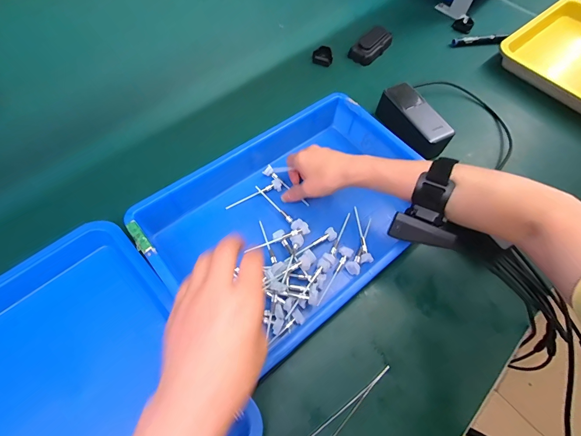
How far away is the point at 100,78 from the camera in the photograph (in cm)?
60.3

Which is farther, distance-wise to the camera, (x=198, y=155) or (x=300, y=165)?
(x=198, y=155)

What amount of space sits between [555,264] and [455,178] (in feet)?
0.363

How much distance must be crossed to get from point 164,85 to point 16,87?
24.4cm

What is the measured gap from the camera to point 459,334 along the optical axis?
0.392 m

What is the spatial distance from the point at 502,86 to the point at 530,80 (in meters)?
0.050

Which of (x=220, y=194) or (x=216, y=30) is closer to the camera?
(x=220, y=194)

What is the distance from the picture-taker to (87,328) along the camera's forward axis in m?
0.473

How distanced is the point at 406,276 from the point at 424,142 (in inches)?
8.17

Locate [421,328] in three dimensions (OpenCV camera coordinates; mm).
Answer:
(162, 136, 389)

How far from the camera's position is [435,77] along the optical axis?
0.630 meters

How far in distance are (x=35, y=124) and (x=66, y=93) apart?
0.081 metres

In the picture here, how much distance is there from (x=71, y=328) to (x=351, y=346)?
0.399 m

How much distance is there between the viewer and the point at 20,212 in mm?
501

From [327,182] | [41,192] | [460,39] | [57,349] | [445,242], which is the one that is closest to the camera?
[445,242]

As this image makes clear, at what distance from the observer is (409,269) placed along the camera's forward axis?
421mm

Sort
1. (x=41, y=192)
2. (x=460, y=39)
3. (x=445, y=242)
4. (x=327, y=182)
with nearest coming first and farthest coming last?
(x=445, y=242)
(x=327, y=182)
(x=41, y=192)
(x=460, y=39)

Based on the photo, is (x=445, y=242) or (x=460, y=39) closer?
(x=445, y=242)

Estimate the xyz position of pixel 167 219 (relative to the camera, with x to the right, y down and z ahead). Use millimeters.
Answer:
(-156, 3, 401)

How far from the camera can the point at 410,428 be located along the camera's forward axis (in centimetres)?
33.5

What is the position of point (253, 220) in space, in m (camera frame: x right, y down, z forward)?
(-0.051, 0.004, 0.440)

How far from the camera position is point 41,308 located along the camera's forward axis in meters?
0.446

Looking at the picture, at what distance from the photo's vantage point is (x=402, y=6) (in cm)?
72.0
